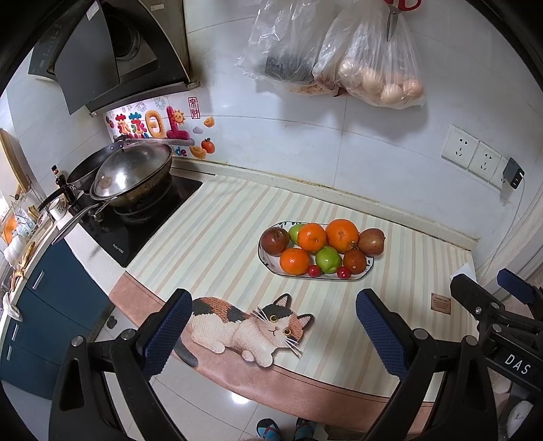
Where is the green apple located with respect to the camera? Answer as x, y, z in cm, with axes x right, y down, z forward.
(11.5, 6.1, 41.7)
